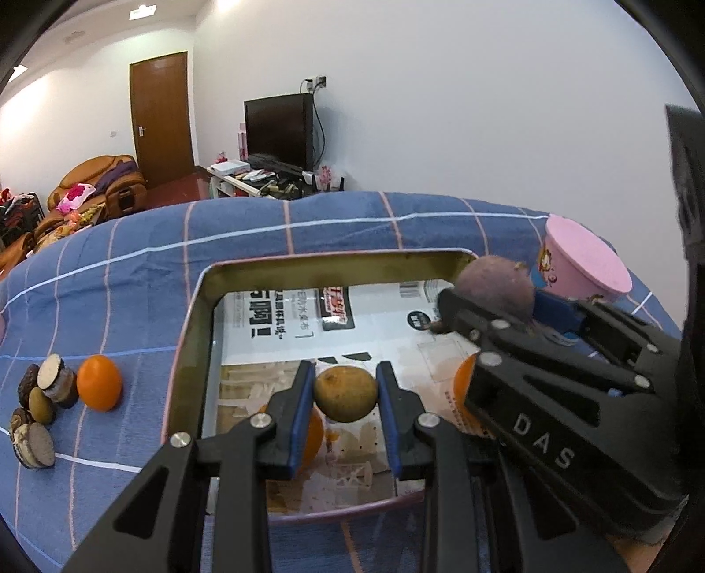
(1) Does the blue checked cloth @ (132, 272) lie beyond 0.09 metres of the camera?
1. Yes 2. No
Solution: 1
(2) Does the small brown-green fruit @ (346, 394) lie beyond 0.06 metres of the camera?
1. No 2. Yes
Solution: 2
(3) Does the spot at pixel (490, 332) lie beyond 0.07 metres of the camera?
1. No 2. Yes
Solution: 2
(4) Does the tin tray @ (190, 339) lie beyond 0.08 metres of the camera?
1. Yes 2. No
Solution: 1
